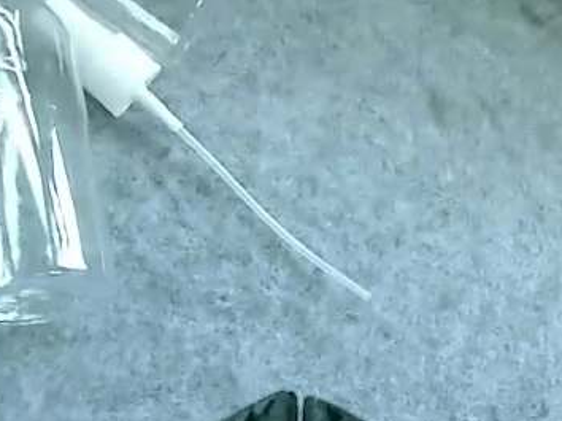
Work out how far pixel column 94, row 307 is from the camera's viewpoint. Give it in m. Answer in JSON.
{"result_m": 0.225}

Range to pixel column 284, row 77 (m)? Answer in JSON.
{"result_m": 0.297}

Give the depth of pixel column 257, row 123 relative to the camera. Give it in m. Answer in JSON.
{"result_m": 0.282}

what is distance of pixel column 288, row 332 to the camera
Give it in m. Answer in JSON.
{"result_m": 0.249}

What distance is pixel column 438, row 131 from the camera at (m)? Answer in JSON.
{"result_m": 0.324}

